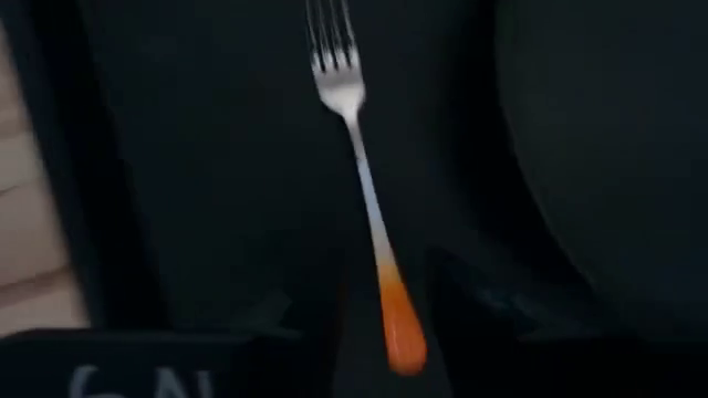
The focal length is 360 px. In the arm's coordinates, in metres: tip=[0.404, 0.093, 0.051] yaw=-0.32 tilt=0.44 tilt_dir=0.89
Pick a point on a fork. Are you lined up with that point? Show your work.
Fork: pixel (360, 167)
Where the gripper would land: (357, 251)
Gap right in the picture ≈ 0.001 m
Gap up in the picture ≈ 0.038 m
Picture right, in the arm's axes = (cos(yaw), sin(yaw)) = (cos(-0.32), sin(-0.32)) = (0.949, -0.315)
Picture up, in the arm's axes = (-sin(yaw), cos(yaw)) = (0.315, 0.949)
Move = gap right × picture right + gap up × picture up = 0.001 × (0.949, -0.315) + 0.038 × (0.315, 0.949) = (0.013, 0.036) m
Target = tip + move = (0.404, 0.093) + (0.013, 0.036) = (0.417, 0.129) m
Length of the move = √(0.013² + 0.036²) = 0.038 m
Lined up (within 0.02 m)? 0.038 ≥ 0.02, so no
